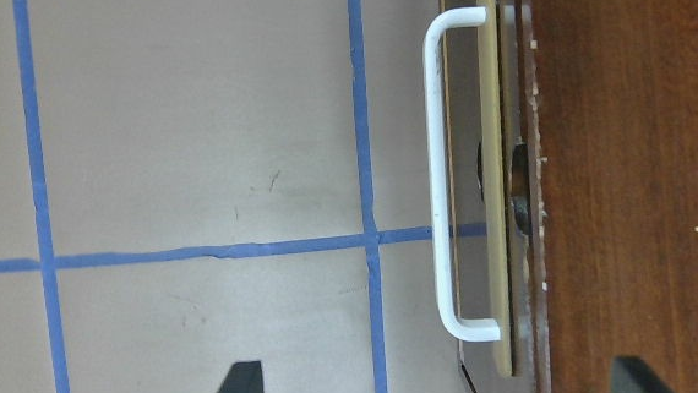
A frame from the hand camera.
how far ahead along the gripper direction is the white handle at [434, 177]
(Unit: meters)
Something like 0.145 m.

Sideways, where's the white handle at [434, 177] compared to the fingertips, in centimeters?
Roughly 1.1 cm right for the white handle at [434, 177].

